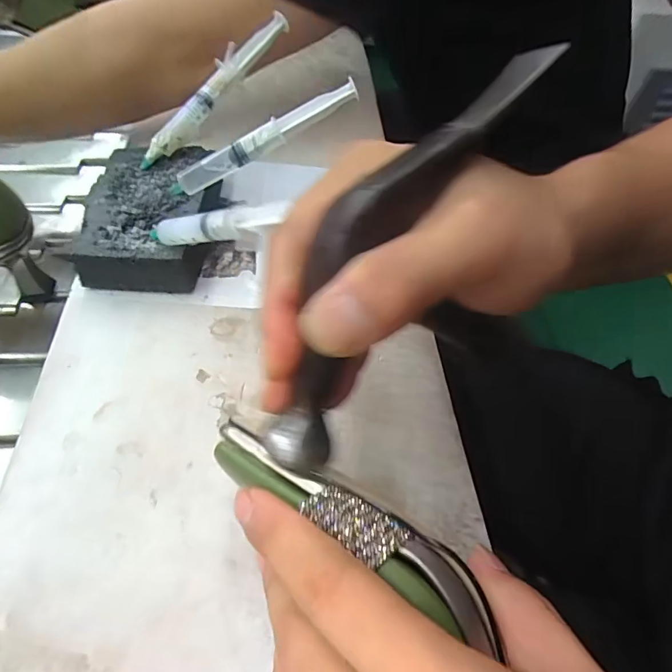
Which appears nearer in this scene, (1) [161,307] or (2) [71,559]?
(2) [71,559]

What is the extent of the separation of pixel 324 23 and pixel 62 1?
0.43 metres

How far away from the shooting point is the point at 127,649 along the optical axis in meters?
0.20

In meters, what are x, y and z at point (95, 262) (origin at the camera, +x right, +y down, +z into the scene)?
(-0.155, -0.048, 0.290)

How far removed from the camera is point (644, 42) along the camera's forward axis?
1.03 metres

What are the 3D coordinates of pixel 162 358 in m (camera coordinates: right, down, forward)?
(-0.110, 0.014, 0.284)

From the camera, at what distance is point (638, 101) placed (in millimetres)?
1094

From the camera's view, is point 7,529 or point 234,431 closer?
point 234,431

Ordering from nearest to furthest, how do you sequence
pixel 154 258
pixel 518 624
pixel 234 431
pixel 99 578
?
1. pixel 518 624
2. pixel 234 431
3. pixel 99 578
4. pixel 154 258

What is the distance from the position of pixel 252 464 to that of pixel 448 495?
4.94 inches

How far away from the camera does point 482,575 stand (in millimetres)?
166

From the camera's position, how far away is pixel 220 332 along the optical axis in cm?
30.1

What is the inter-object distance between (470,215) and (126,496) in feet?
0.71

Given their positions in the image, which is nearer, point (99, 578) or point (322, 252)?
point (322, 252)

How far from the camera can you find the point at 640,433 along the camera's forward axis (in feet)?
1.47

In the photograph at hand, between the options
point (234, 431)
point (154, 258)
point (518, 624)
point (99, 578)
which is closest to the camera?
point (518, 624)

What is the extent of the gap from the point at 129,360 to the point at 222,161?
0.15m

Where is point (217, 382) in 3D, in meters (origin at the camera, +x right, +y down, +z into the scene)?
(-0.073, 0.029, 0.279)

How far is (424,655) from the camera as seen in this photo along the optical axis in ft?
0.38

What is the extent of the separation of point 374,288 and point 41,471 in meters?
0.21

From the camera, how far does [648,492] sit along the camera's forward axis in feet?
1.43

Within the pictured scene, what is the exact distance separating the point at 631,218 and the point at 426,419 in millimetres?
149

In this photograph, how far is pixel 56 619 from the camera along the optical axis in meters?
0.20
